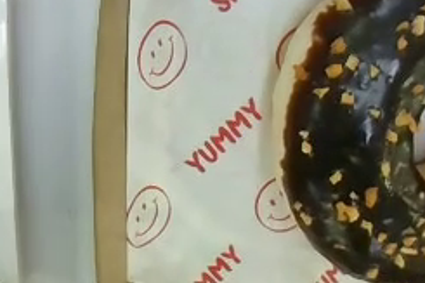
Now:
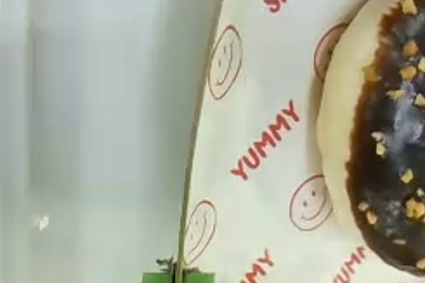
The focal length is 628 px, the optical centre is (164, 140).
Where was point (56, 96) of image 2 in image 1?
[40, 144]
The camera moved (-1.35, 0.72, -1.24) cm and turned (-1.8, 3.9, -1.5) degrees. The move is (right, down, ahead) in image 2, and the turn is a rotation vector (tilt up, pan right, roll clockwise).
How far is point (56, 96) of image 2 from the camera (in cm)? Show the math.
Same point in image 1: (40, 144)
Lens distortion: small
Corrected for the turn = (40, 144) rotated by (1.8, -3.9, 1.5) degrees = (-5, 120)
Parallax in x = -5 - 56 = -61 px
Pixels from centre = -5 - 164 = -169 px
Depth = (focal length · move right - pixels from centre · move ahead) / parallax = (628 · (-1.35) - (-169) · (-1.24)) / (-61) = (-847.8 - 209.56) / (-61) = -1057.36 / (-61) = 17.3 cm
